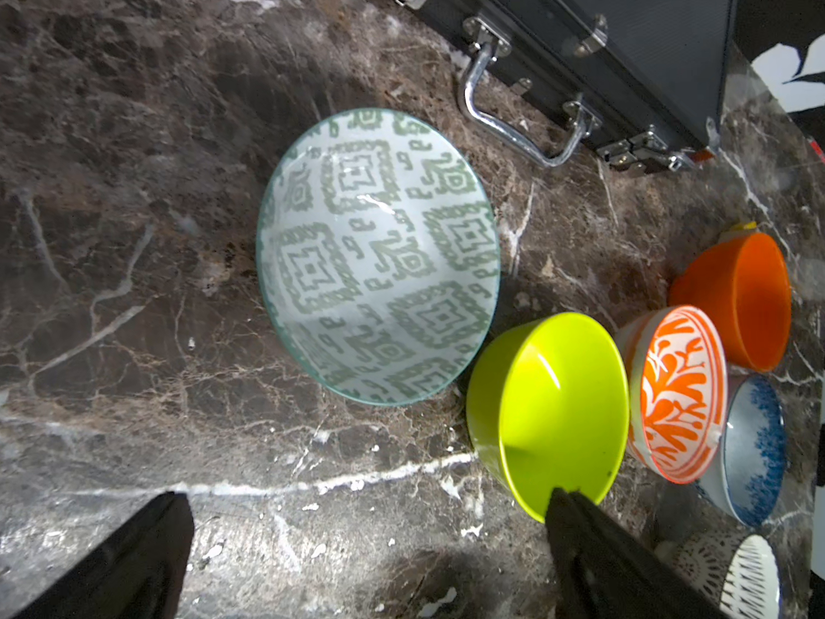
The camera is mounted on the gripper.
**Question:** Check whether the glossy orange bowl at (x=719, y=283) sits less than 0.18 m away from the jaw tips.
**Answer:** no

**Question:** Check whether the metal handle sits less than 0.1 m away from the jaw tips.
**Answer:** no

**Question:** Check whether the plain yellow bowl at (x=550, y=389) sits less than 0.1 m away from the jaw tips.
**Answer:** no

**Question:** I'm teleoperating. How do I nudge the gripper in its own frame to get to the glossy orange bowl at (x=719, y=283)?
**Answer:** right 0.288 m, down 0.040 m, forward 0.215 m

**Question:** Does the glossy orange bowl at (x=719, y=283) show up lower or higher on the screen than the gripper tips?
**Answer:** higher

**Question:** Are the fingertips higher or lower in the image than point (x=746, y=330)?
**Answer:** lower

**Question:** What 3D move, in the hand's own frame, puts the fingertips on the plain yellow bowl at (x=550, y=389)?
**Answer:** right 0.128 m, down 0.084 m, forward 0.144 m

